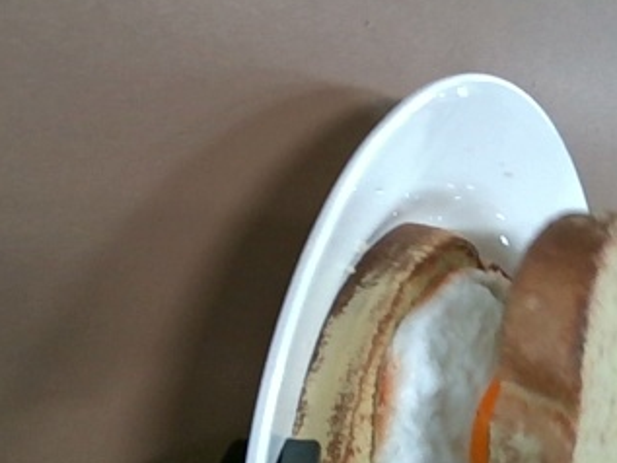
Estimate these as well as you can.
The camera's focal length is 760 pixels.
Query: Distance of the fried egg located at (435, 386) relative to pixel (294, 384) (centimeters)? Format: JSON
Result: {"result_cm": 4.3}
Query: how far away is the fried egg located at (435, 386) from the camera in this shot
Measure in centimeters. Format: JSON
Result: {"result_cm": 18.2}
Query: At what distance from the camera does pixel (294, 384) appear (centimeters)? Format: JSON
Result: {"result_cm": 15.5}
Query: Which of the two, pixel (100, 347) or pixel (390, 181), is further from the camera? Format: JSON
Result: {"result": "pixel (390, 181)"}
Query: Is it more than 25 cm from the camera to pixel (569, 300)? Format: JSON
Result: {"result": false}
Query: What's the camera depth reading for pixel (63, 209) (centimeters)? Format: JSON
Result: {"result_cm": 13.6}
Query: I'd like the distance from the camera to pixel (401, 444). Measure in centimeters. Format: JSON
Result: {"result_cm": 17.5}
